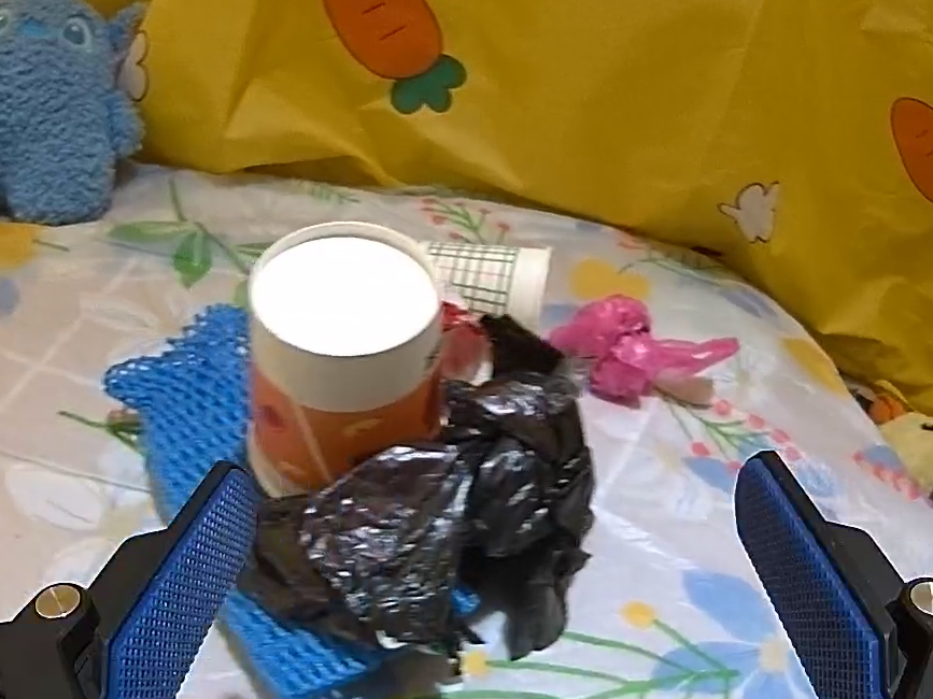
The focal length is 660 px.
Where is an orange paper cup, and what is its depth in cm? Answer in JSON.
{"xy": [344, 310], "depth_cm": 16.9}
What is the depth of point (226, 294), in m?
0.37
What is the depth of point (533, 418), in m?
0.20
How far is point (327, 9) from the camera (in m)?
0.48
